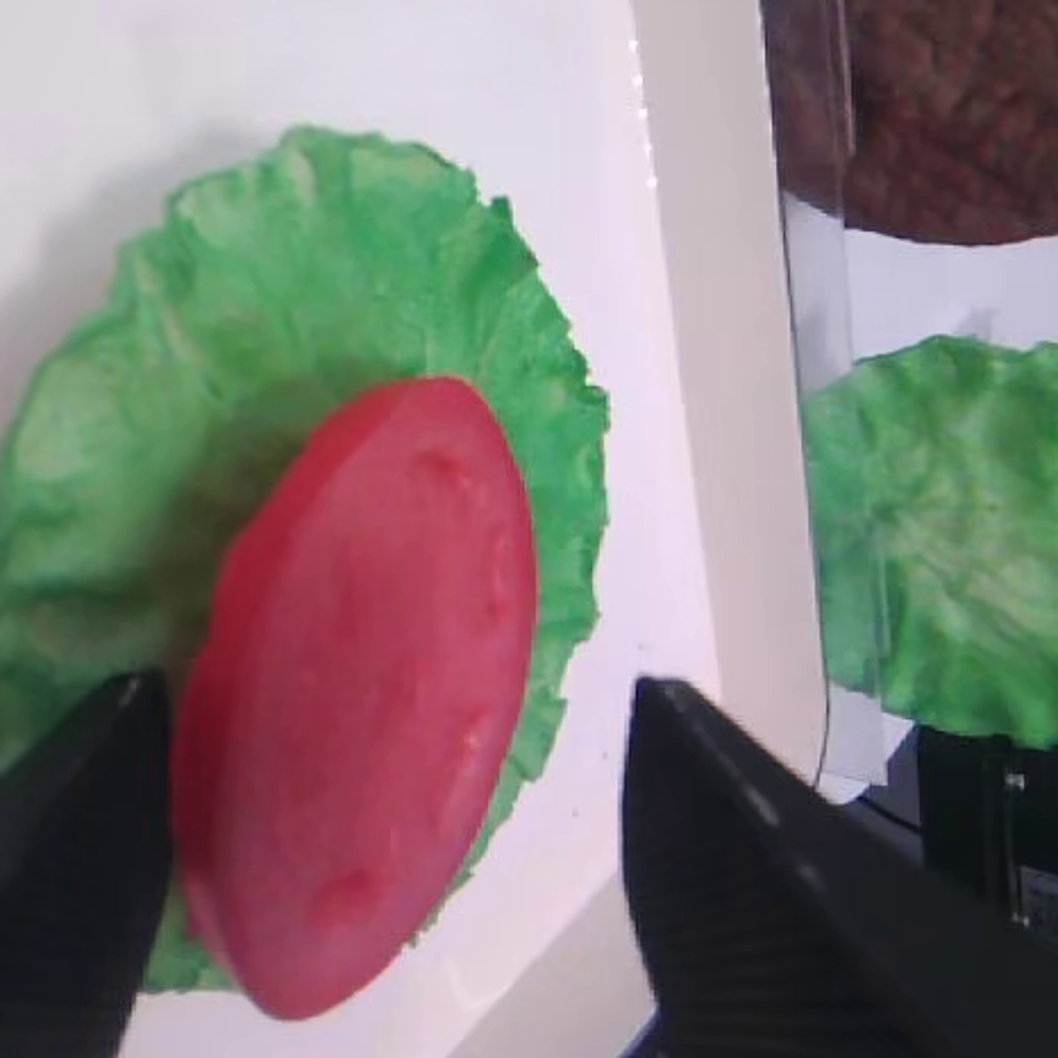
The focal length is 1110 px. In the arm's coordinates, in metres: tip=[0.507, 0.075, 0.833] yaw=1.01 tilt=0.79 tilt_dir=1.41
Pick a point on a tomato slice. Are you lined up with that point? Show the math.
Tomato slice: at (357, 682)
Going straight down, the gripper lands at: (317, 691)
Error right in the picture ≈ 0.008 m
Error up in the picture ≈ -0.001 m
Picture right, in the arm's axes = (cos(yaw), sin(yaw)) = (cos(1.01), sin(1.01)) = (0.532, 0.847)
Picture up, in the arm's axes = (-sin(yaw), cos(yaw)) = (-0.847, 0.532)
Move = error right × picture right + error up × picture up = 0.008 × (0.532, 0.847) + (-0.001) × (-0.847, 0.532) = (0.005, 0.006) m
Target = tip + move = (0.507, 0.075) + (0.005, 0.006) = (0.512, 0.081) m
Length of the move = √(0.005² + 0.006²) = 0.008 m
Lined up (within 0.02 m)? 0.008 < 0.02, so yes
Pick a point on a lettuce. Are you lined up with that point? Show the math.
Lettuce: at (963, 455)
Going straight down, the gripper lands at: (317, 691)
Error right in the picture ≈ 0.218 m
Error up in the picture ≈ 0.013 m
Picture right, in the arm's axes = (cos(yaw), sin(yaw)) = (cos(1.01), sin(1.01)) = (0.532, 0.847)
Picture up, in the arm's axes = (-sin(yaw), cos(yaw)) = (-0.847, 0.532)
Move = error right × picture right + error up × picture up = 0.218 × (0.532, 0.847) + 0.013 × (-0.847, 0.532) = (0.105, 0.192) m
Target = tip + move = (0.507, 0.075) + (0.105, 0.192) = (0.612, 0.267) m
Length of the move = √(0.105² + 0.192²) = 0.219 m
Lined up (within 0.02 m)? 0.219 ≥ 0.02, so no
